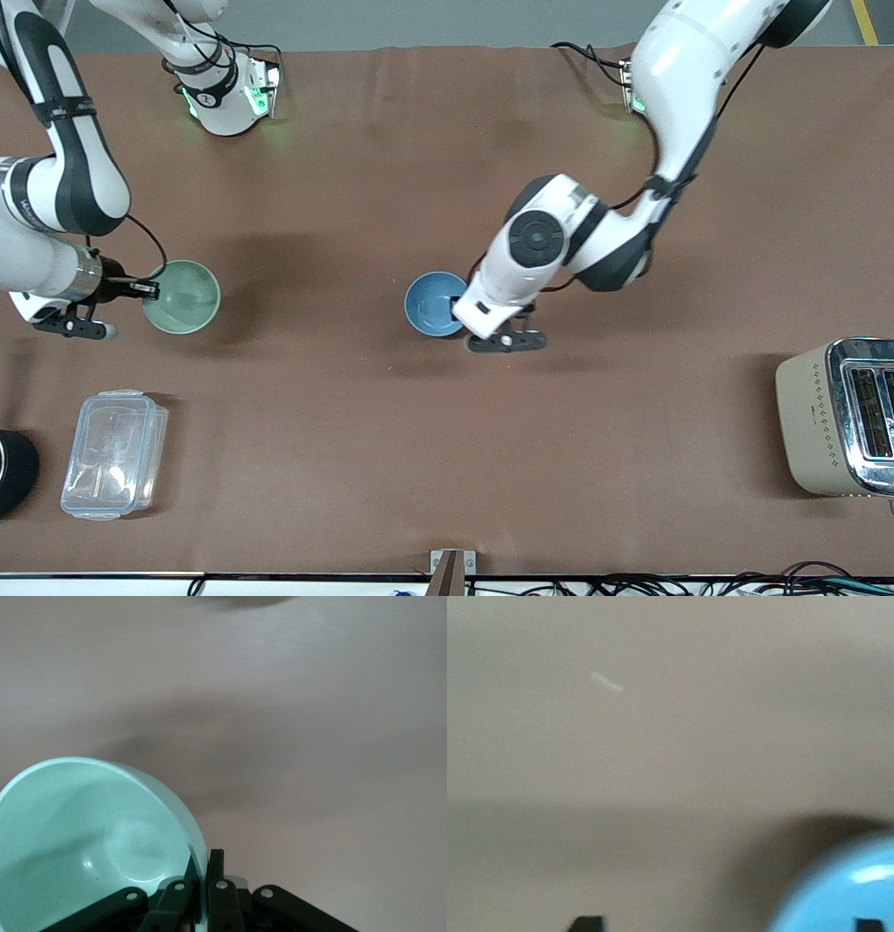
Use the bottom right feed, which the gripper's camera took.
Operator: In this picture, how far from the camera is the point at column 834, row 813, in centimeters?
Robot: Roughly 28.7 cm.
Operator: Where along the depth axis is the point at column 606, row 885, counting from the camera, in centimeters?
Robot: Roughly 29.7 cm.
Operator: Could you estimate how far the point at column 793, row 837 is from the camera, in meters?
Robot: Roughly 0.290 m.
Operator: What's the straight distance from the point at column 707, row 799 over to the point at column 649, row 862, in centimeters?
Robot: Roughly 4.1 cm.
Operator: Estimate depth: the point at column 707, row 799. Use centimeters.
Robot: Roughly 28.6 cm.
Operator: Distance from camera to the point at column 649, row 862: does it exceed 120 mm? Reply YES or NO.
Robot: YES.
